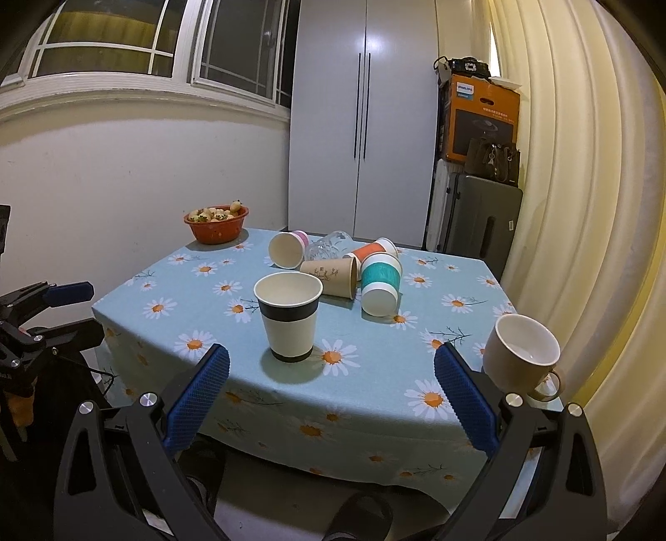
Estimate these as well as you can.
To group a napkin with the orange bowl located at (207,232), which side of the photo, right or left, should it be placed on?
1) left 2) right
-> 1) left
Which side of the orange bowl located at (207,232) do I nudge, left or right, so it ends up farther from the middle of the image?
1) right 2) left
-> 1) right
